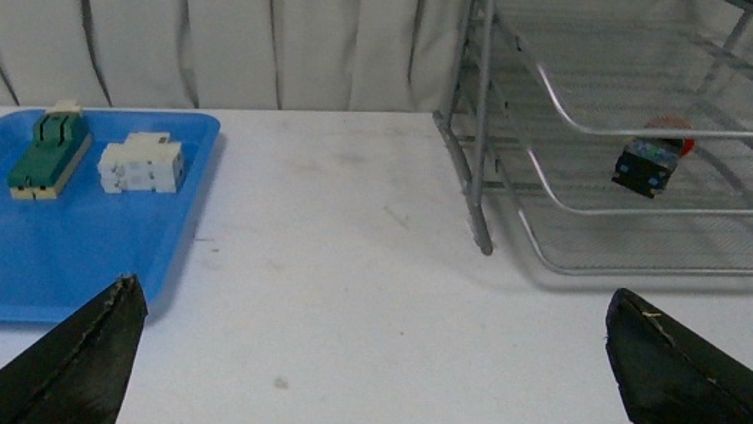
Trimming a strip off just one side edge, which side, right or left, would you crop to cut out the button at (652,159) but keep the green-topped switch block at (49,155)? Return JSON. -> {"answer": "right"}
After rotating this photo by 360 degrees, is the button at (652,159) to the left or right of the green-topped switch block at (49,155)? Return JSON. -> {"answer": "right"}
